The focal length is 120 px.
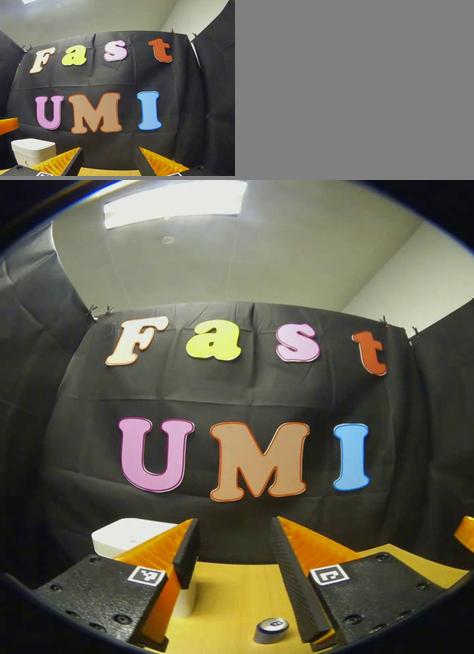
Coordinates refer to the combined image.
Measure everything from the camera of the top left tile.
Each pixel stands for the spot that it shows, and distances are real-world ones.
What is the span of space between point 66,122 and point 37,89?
46.2 cm

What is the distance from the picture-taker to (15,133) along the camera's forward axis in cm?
73.5

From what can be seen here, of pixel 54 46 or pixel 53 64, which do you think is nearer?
pixel 53 64

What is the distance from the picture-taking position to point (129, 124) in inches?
29.00

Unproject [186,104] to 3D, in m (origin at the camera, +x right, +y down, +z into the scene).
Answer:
(0.504, 0.116, 0.748)

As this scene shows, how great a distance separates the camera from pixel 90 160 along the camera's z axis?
0.670m

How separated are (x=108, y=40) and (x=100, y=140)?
0.951 meters

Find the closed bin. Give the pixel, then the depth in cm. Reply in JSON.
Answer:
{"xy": [33, 150], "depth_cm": 31.9}

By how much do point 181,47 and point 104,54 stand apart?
26.90 inches

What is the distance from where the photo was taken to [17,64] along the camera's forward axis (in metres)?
1.053

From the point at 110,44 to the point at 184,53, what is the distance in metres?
0.654

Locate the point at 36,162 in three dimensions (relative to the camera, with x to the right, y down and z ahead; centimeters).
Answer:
(-33.4, 33.5, 30.4)

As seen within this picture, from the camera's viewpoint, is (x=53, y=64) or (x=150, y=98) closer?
(x=150, y=98)

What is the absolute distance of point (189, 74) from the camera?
82.4 cm

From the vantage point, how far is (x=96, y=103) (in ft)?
2.568

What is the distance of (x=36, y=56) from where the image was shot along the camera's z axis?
3.552 ft

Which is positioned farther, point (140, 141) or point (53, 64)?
point (53, 64)

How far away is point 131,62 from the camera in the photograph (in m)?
0.886
